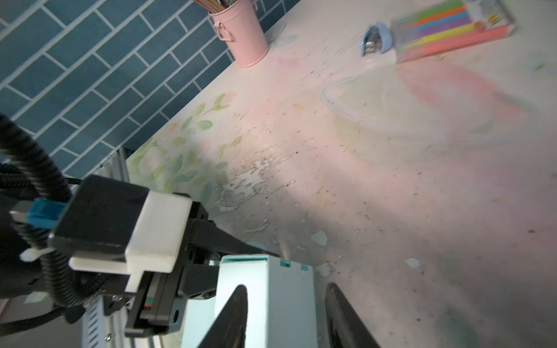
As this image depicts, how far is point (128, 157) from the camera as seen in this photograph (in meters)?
0.530

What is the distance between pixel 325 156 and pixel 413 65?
20.1cm

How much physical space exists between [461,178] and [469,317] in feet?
0.438

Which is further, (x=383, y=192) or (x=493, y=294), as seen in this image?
(x=383, y=192)

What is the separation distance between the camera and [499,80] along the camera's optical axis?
258 mm

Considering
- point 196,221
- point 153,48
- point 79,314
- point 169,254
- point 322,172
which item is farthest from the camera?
point 153,48

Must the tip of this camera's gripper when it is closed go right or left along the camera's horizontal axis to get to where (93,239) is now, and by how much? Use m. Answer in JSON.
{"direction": "left", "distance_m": 0.077}

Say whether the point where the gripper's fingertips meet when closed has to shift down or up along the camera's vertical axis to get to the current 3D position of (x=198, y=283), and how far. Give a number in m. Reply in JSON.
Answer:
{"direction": "down", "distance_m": 0.020}

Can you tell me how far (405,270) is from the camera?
0.681 ft

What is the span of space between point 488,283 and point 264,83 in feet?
1.494

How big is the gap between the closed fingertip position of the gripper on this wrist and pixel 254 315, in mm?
45

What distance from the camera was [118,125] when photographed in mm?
519

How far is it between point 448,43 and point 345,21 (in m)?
0.221

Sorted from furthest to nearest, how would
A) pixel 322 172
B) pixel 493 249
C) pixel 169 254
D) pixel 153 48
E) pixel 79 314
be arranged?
1. pixel 153 48
2. pixel 79 314
3. pixel 322 172
4. pixel 493 249
5. pixel 169 254

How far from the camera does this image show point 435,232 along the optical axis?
212 mm

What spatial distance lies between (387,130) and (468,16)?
210mm

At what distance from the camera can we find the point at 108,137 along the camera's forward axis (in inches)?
20.55

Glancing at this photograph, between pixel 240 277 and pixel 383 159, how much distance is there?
0.230 metres

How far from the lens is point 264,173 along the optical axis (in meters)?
0.330

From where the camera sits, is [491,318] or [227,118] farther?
[227,118]

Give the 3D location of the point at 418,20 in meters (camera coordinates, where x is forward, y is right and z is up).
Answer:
(0.332, 0.228, 0.257)

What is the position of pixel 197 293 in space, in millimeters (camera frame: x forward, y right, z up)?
(143, -63, -76)

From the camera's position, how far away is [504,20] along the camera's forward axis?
271mm

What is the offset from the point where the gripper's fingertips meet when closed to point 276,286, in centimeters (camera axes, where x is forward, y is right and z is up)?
(4.3, -0.4, -1.7)

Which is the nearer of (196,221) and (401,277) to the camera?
(196,221)

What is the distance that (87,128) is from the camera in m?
0.486

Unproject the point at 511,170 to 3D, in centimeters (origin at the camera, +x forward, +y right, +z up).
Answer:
(21.2, 24.7, 1.3)
